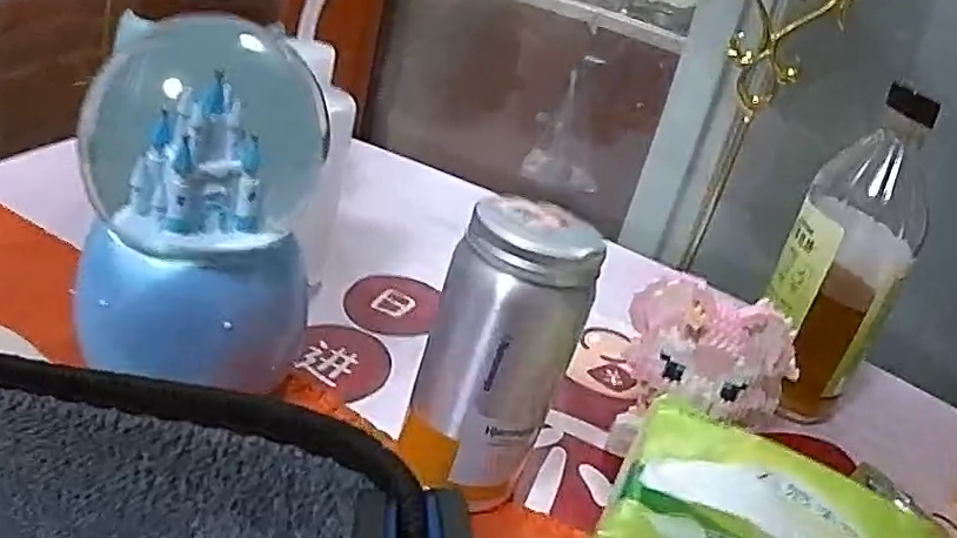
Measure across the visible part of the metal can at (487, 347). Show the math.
True span: about 5.0 cm
Endpoints: (431, 327), (564, 375)
Span in pixels = sqrt((564 - 431)^2 + (375 - 327)^2) = 141 px
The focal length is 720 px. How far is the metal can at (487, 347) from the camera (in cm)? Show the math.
Depth = focal length * true span / span in pixels = 720 * 5.0 / 141 = 25.5 cm
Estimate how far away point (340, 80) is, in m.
0.600
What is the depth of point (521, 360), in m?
0.245
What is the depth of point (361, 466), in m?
0.133
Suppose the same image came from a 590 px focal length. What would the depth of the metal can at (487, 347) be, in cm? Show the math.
Depth = focal length * true span / span in pixels = 590 * 5.0 / 141 = 20.9 cm
